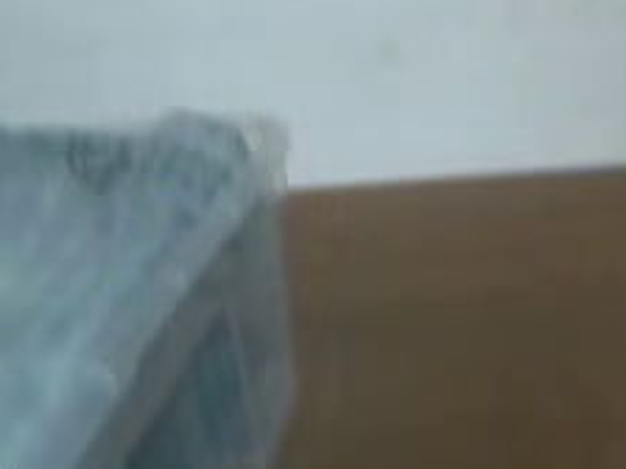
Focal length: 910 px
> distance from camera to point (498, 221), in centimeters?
58.4cm
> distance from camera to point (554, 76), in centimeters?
60.0cm
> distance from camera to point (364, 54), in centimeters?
61.8cm
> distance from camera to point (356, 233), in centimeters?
60.7cm
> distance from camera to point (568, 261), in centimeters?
52.7cm
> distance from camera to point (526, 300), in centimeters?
50.0cm
